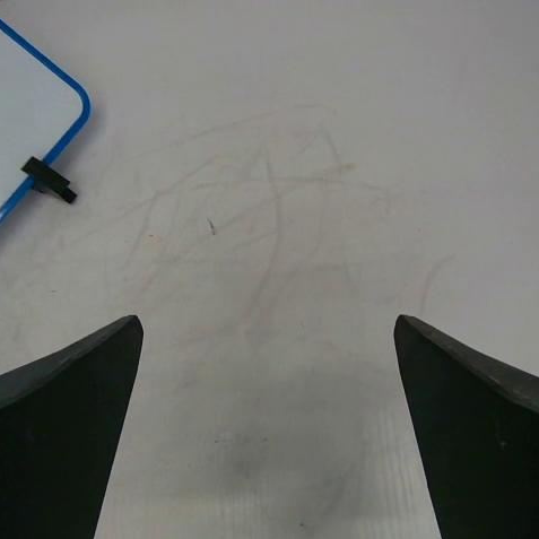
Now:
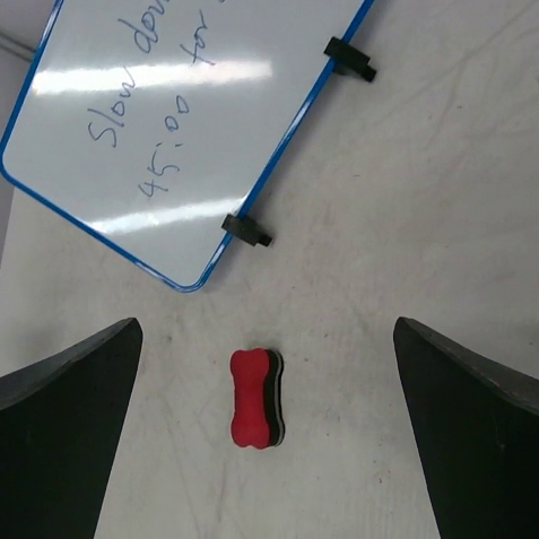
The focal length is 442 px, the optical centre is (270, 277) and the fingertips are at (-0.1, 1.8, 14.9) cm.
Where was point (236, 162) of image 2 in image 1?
out of view
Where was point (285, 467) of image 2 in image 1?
out of view
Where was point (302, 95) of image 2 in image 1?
out of view
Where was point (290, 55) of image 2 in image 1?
out of view
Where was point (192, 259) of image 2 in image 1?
out of view
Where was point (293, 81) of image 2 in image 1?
out of view
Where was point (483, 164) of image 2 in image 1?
[171, 285]
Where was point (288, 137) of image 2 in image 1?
out of view
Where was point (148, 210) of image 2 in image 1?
out of view
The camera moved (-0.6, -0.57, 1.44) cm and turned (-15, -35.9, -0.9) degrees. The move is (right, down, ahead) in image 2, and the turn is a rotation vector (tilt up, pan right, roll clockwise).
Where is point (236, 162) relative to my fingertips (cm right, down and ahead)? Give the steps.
Same point in image 1: out of view, so can't triangulate
Depth ≈ 34.3 cm
Right of the camera = (x - centre x) * depth / focal length = (236 - 270) * 34.3 / 442 = -2.6 cm
Down from the camera = (y - centre y) * depth / focal length = (162 - 277) * 34.3 / 442 = -8.9 cm
Offset = (right, down, depth) - fingertips = (-2.6, -8.9, 34.3) - (-0.1, 1.8, 14.9) = (-2.5, -10.7, 19.4) cm
If I closed now, would that point be between the fingertips? no
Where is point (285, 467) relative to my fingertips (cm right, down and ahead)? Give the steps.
Same point in image 1: out of view, so can't triangulate
Depth ≈ 31.8 cm
Right of the camera = (x - centre x) * depth / focal length = (285 - 270) * 31.8 / 442 = 1.1 cm
Down from the camera = (y - centre y) * depth / focal length = (467 - 277) * 31.8 / 442 = 13.7 cm
Offset = (right, down, depth) - fingertips = (1.1, 13.7, 31.8) - (-0.1, 1.8, 14.9) = (1.2, 11.9, 16.9) cm
If I closed now, would that point be between the fingertips? no
